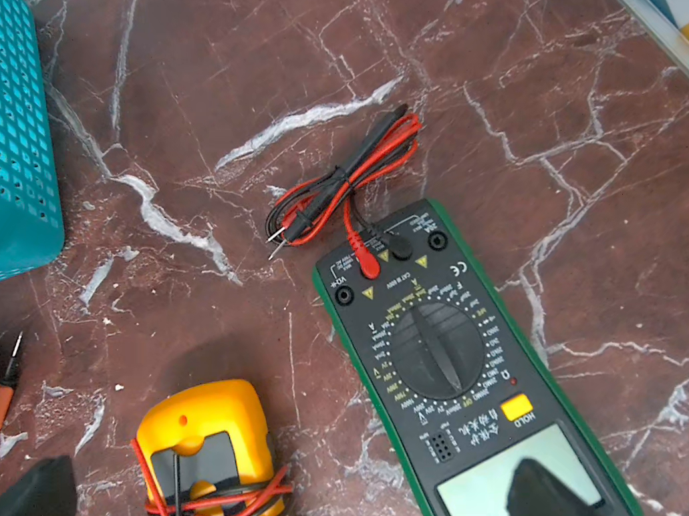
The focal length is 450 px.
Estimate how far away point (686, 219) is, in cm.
23.7
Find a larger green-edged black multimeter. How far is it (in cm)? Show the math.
Pixel: (470, 402)
Endpoints: (390, 439), (539, 359)
Apparent span = √((539 − 390)² + (439 − 359)²) = 169 px
True span ≈ 8.1 cm
Distance = focal length × true span / apparent span = 450 × 8.1 / 169 = 21.6 cm
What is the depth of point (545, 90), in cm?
26.4
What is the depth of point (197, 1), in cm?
32.7
